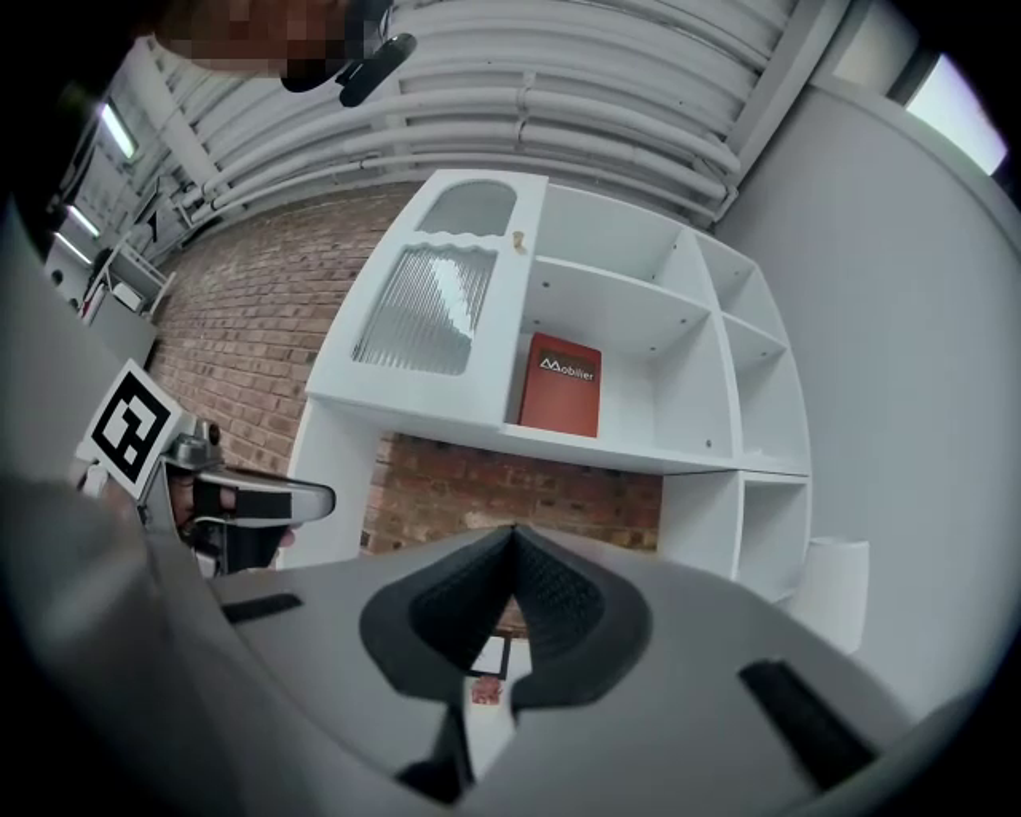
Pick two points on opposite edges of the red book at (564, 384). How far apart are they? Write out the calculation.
True size ≈ 16.7 cm
Endpoints: (526, 378), (598, 390)
Size in the image = sqrt((598 - 526)^2 + (390 - 378)^2) = 73 px
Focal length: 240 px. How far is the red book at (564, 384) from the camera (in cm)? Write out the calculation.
Depth = focal length * true size / size in the image = 240 * 16.7 / 73 = 54.9 cm
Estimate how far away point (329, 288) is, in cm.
73.9
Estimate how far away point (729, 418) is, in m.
0.344
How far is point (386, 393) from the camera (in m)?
0.297
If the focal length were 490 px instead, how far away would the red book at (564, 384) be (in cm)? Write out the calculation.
Depth = focal length * true size / size in the image = 490 * 16.7 / 73 = 112.1 cm
